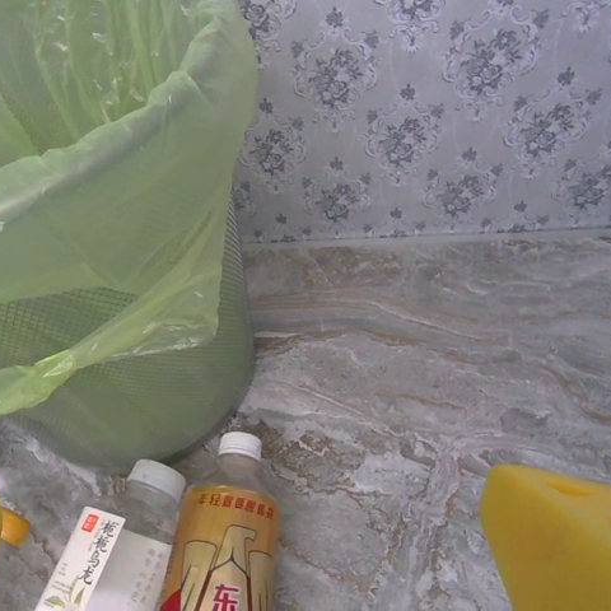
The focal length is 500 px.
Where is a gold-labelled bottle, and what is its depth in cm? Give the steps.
Position in the image: (223, 541)
Edges: (179, 519), (278, 525)
Size in pixels = sqrt((278 - 179)^2 + (525 - 519)^2) = 99 px
Physical size ≈ 6.2 cm
Distance from the camera = focal length * physical size / size in pixels = 500 * 6.2 / 99 = 31.3 cm
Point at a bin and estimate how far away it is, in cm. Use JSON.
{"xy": [144, 381], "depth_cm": 29.1}
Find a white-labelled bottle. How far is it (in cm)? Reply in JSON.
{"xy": [110, 554], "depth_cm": 31.2}
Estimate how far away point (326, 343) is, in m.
0.44
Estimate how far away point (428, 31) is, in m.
0.36
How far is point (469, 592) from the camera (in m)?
0.31
